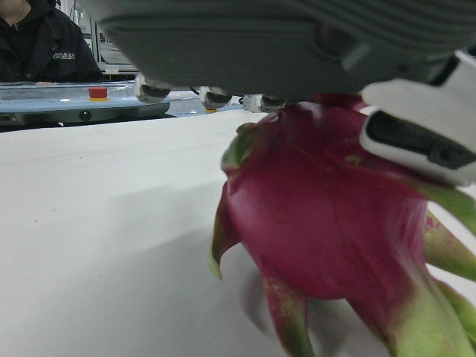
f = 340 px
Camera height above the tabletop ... 0.134 metres
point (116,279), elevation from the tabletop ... 0.000 metres
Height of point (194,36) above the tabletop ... 0.133 metres
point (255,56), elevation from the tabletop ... 0.129 metres
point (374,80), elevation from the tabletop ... 0.127 metres
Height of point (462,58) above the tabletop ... 0.133 metres
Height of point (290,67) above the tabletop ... 0.127 metres
